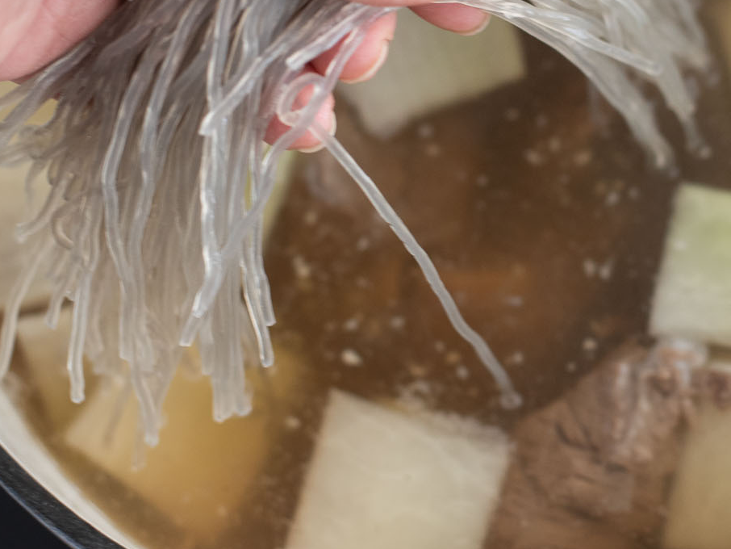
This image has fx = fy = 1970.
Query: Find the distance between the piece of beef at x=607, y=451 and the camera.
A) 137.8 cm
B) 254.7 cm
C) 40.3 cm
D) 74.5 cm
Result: C
